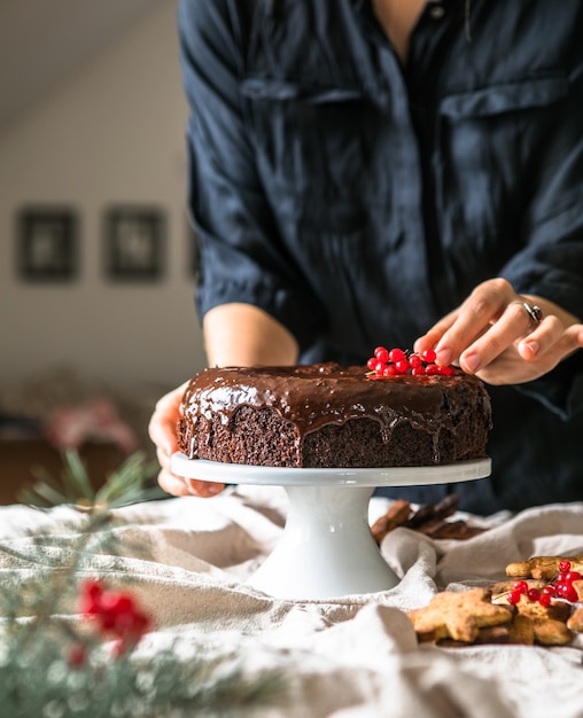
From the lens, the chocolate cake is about 4ft away.
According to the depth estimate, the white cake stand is 4ft from the camera.
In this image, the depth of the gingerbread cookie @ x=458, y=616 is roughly 4ft.
